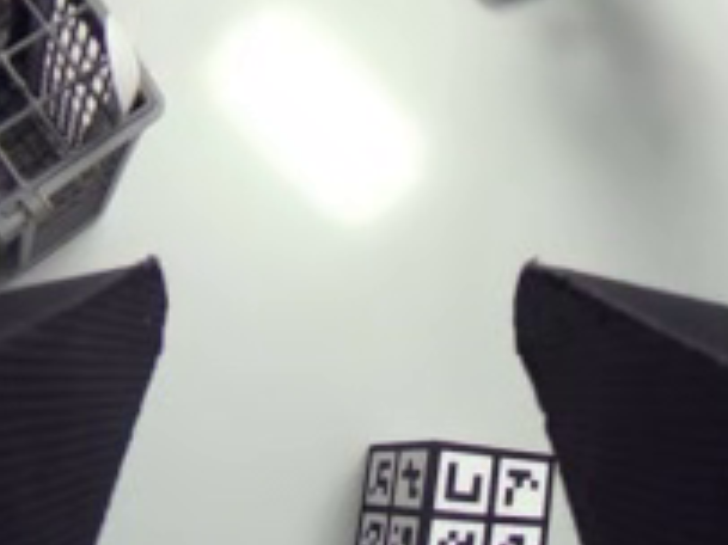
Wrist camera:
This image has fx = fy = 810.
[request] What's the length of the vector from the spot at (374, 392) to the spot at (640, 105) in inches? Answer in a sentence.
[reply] The straight-line distance between the spot at (374, 392) and the spot at (640, 105) is 10.3 inches.
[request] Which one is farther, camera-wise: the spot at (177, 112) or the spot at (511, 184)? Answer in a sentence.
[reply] Of the spot at (177, 112) and the spot at (511, 184), the one with the larger depth is the spot at (511, 184).
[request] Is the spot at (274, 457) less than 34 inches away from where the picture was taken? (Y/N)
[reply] Y.
